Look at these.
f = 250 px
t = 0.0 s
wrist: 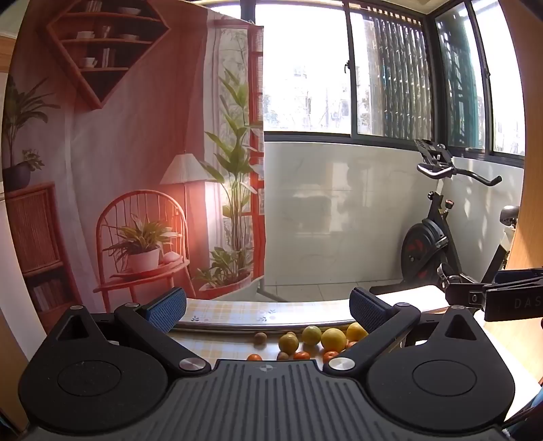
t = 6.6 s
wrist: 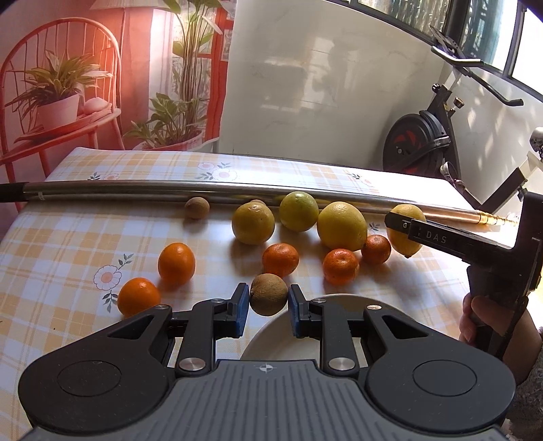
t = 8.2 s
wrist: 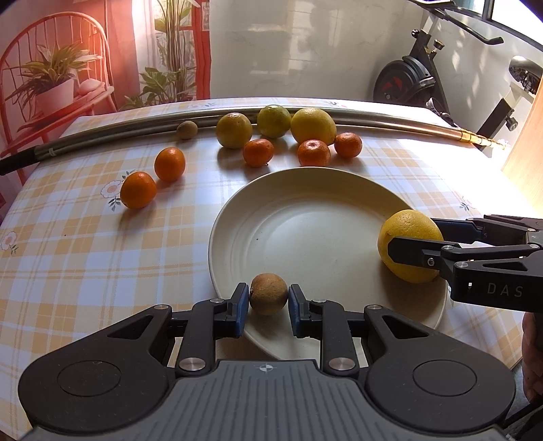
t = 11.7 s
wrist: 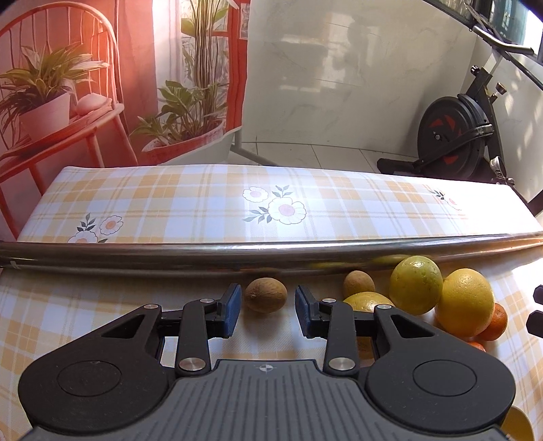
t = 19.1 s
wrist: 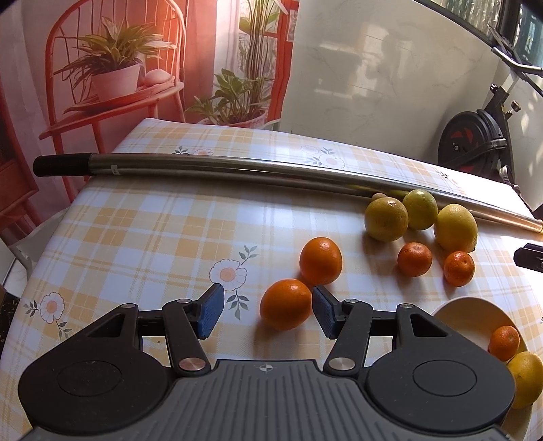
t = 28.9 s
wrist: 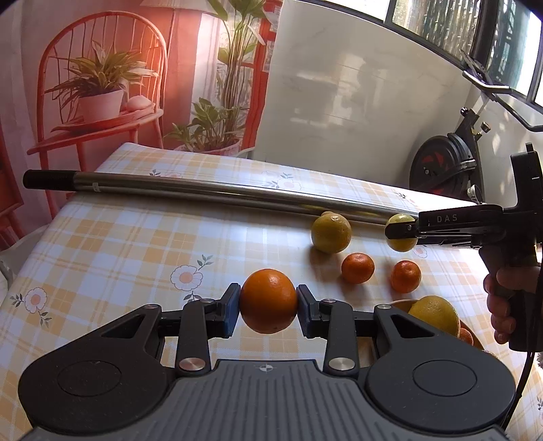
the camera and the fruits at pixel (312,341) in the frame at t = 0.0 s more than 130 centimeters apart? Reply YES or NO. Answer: NO.
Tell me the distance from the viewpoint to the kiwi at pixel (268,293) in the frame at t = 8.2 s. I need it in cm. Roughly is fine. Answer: It's 14 centimeters away.
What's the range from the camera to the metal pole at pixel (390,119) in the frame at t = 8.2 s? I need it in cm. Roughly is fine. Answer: Roughly 38 centimeters.
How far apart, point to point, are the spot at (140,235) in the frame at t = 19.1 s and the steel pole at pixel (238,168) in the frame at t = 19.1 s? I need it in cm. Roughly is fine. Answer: About 13 centimeters.
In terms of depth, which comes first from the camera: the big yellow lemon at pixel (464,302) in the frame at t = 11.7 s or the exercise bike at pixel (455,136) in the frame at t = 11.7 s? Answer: The big yellow lemon is nearer the lens.
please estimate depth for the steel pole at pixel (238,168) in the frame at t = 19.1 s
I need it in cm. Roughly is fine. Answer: I'd say 27 centimeters.
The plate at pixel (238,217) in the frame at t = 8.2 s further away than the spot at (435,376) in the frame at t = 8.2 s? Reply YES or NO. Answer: YES.
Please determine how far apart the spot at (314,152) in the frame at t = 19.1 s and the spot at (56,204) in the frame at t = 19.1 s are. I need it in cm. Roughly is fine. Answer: Around 73 centimeters, point to point.
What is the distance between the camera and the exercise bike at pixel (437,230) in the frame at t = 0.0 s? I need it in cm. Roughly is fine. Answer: About 120 centimeters.
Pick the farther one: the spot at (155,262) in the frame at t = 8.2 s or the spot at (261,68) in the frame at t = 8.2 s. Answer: The spot at (261,68) in the frame at t = 8.2 s is deeper.
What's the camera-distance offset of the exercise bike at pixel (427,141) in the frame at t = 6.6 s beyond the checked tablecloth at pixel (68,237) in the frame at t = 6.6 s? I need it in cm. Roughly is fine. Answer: Depth difference is 77 centimeters.
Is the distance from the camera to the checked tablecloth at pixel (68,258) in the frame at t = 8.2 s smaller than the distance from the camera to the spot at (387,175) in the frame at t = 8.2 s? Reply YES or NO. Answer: YES.
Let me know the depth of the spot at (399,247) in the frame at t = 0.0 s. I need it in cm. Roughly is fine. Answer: Around 170 centimeters.
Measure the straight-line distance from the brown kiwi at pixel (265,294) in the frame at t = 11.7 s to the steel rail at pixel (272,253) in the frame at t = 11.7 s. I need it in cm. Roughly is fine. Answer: My estimate is 3 centimeters.
